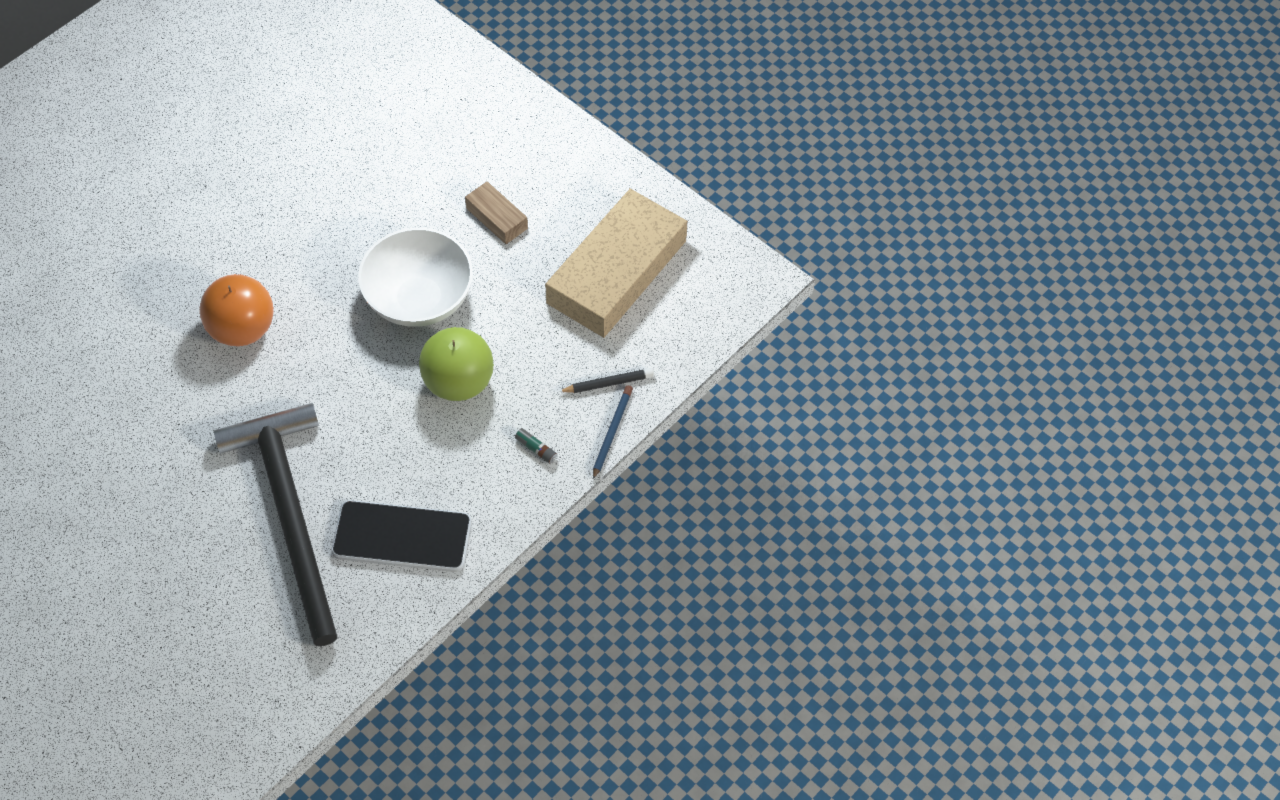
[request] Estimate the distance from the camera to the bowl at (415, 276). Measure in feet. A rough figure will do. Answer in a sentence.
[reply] From the lens, the bowl at (415, 276) is about 7 feet away.
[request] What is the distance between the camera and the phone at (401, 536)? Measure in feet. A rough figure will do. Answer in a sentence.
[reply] The phone at (401, 536) appears at a camera distance of 6 feet.
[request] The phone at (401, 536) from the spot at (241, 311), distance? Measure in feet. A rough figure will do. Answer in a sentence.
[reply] The distance separating the phone at (401, 536) and the spot at (241, 311) is roughly 1 foot.
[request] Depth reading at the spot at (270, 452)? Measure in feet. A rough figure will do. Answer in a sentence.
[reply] The z-distance from the camera to the spot at (270, 452) is 6 feet.
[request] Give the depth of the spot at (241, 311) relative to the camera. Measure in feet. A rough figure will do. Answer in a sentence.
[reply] The distance from the camera to the spot at (241, 311) comes out to 6 feet.
